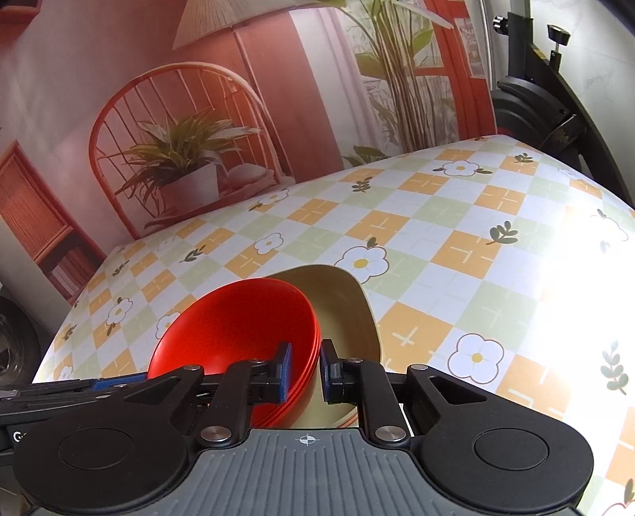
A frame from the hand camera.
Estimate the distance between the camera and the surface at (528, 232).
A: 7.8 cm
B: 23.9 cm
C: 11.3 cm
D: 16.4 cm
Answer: B
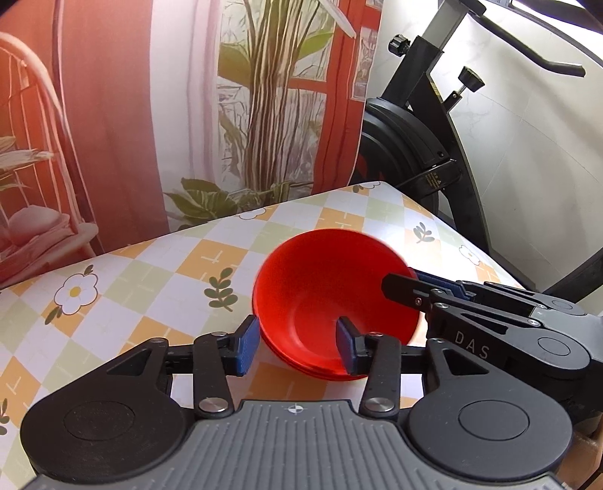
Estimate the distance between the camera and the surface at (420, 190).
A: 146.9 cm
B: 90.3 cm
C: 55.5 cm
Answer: C
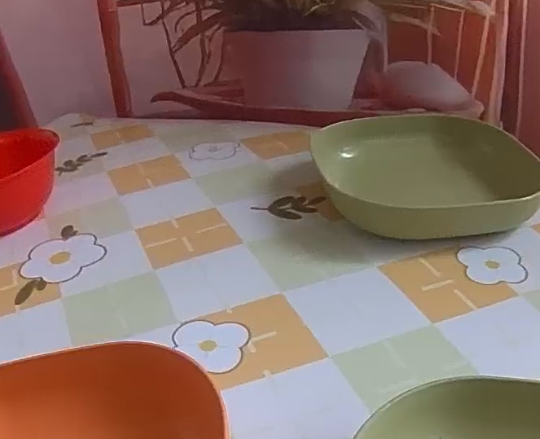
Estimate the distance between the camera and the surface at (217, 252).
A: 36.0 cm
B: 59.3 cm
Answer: A
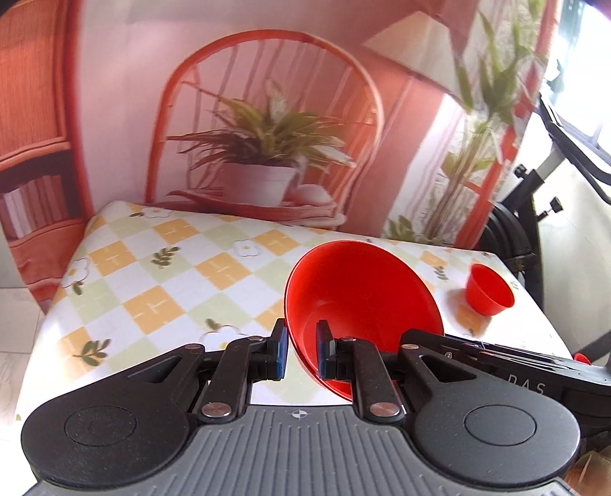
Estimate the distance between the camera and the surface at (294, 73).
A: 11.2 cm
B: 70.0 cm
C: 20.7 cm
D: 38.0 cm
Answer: D
